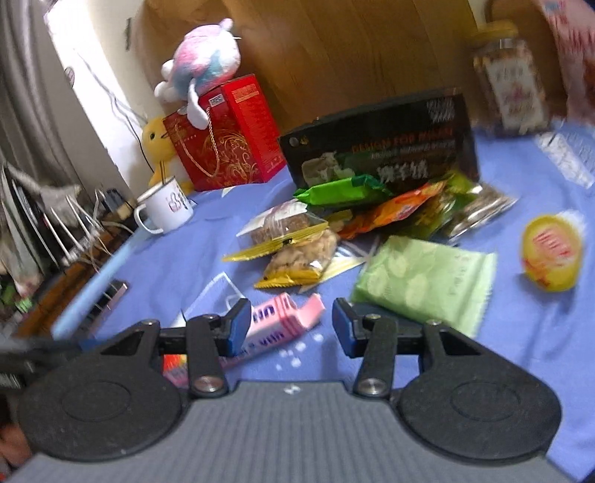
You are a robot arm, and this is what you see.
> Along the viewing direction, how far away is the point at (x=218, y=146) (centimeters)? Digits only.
45.9
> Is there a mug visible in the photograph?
Yes, there is.
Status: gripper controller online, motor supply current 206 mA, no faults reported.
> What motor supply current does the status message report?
206 mA
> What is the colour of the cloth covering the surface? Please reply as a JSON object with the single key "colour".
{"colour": "blue"}
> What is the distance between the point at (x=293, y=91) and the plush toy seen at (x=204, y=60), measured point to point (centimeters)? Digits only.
16.9
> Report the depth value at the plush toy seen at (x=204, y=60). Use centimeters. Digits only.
35.0
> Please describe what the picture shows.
A two-fingered gripper faces a cloth-covered surface holding assorted snack packets, a black box, a red gift box with a plush toy on it, a mug and a jar.
